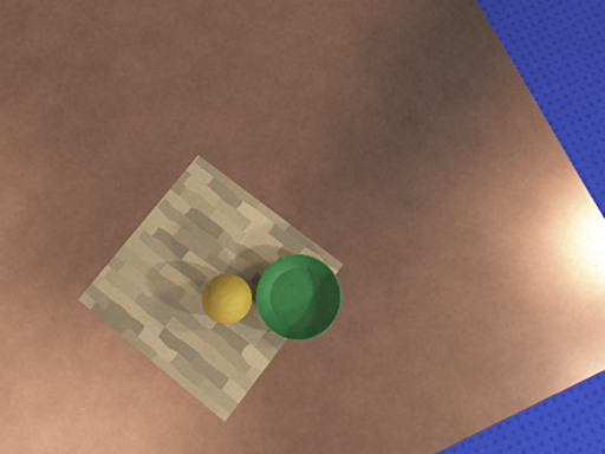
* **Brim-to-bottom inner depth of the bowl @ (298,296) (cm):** 2.6
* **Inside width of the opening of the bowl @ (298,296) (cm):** 11.2
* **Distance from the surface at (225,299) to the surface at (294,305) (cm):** 10.6
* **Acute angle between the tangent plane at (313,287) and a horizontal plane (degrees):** 0
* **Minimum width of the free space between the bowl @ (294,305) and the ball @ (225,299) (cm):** 0.6
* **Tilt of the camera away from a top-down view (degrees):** 10
